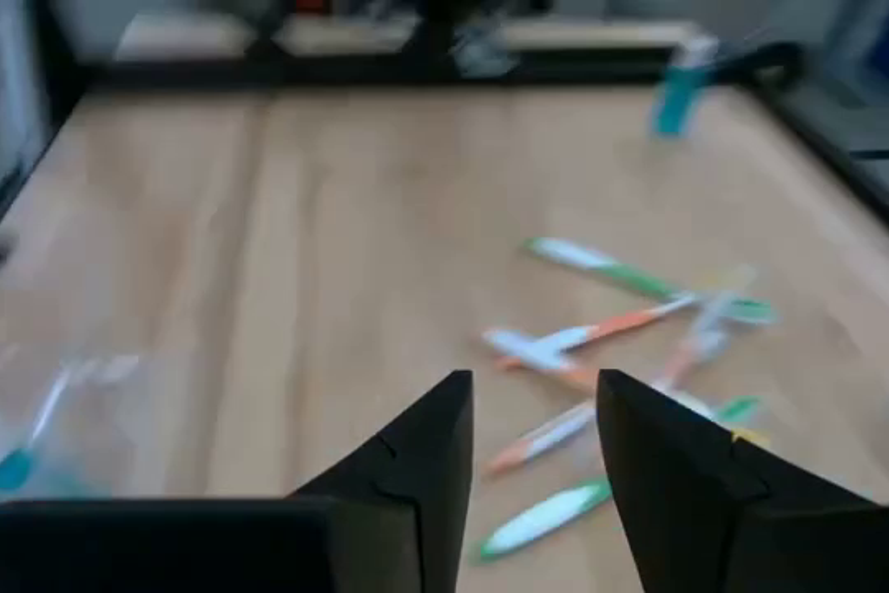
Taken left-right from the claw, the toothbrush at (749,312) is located 17.3 centimetres to the right.
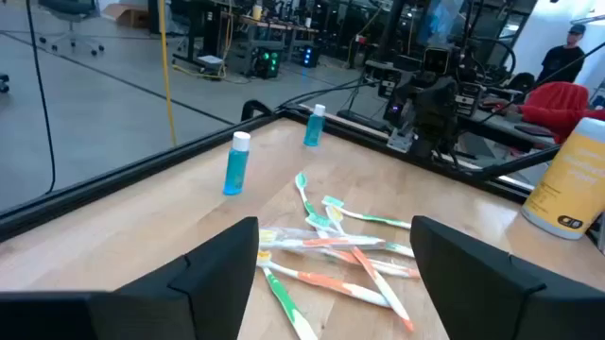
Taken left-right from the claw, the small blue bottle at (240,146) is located 9.8 centimetres to the left.
